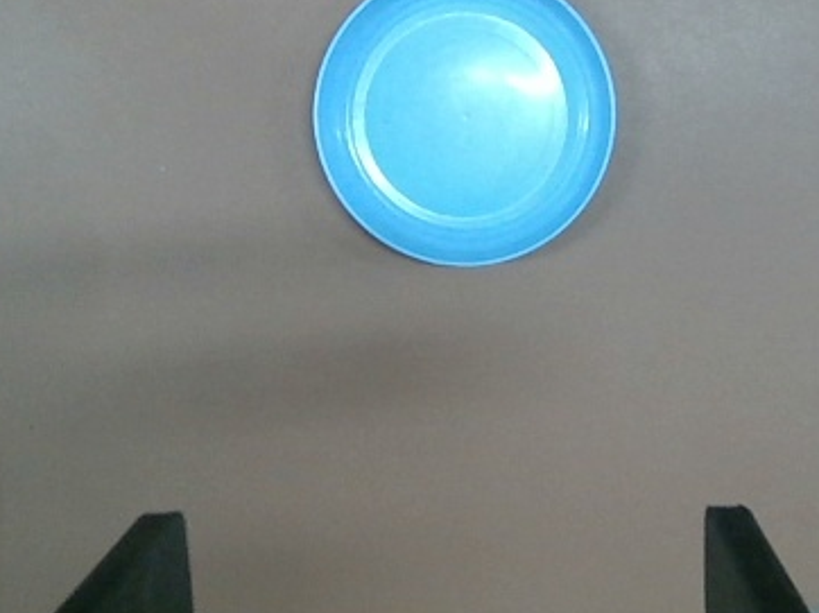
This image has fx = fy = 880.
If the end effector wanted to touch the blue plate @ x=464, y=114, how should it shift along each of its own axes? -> Left: 1.2cm, then up: 7.1cm, then forward: 43.4cm.
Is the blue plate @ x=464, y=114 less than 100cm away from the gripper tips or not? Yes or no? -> Yes.
